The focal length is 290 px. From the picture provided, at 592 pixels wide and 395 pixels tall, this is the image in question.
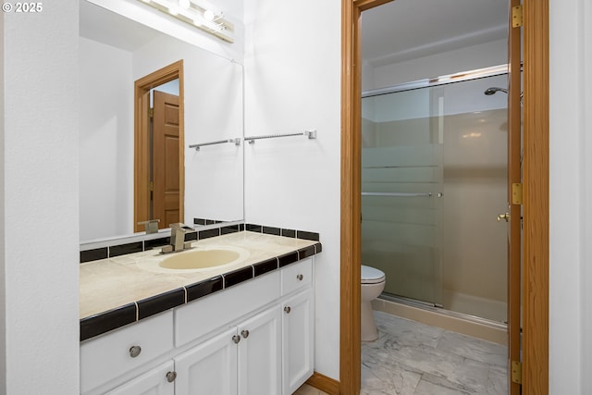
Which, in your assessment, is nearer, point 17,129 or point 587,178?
point 17,129

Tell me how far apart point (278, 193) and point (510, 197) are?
120 cm

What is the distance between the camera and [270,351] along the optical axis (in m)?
1.34

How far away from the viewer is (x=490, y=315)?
2631 millimetres

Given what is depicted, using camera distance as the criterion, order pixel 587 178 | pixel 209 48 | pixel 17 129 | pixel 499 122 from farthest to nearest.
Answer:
pixel 499 122 → pixel 209 48 → pixel 587 178 → pixel 17 129

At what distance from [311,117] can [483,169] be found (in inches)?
81.5

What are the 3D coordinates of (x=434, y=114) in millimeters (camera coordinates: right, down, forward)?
(1315, -792, 2736)

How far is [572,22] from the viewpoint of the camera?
1.05 meters

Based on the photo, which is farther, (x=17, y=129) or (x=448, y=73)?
(x=448, y=73)

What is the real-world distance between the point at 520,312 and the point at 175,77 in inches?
84.5

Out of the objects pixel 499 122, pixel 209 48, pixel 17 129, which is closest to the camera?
pixel 17 129

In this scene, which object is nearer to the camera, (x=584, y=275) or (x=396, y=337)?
(x=584, y=275)

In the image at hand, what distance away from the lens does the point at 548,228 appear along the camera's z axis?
1.09 meters

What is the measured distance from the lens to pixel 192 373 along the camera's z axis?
3.35ft

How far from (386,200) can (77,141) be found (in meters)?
2.72

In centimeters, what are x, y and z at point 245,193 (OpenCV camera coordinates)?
(-36, -3, 203)

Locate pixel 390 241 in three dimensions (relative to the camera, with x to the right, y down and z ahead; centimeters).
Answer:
(98, 46, 296)

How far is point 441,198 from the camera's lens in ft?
9.03

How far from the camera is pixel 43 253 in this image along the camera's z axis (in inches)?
25.1

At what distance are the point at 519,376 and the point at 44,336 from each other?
174cm

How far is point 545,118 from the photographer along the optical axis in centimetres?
109

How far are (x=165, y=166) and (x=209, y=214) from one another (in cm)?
40

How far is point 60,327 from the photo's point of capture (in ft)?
2.19
